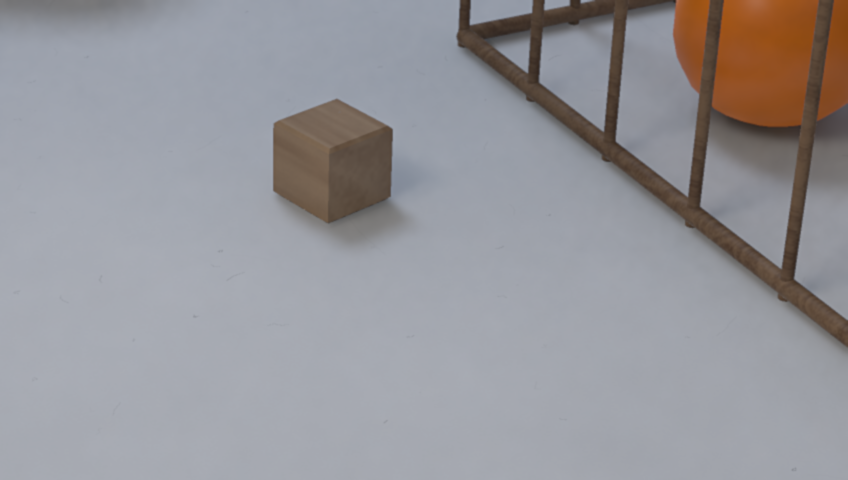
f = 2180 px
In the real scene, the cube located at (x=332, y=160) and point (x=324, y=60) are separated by 12 cm, point to point.
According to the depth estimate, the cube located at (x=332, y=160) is 66 cm from the camera.
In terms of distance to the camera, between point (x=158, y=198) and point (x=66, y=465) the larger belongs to point (x=158, y=198).
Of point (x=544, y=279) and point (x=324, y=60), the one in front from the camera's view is point (x=544, y=279).
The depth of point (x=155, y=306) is 63 cm.
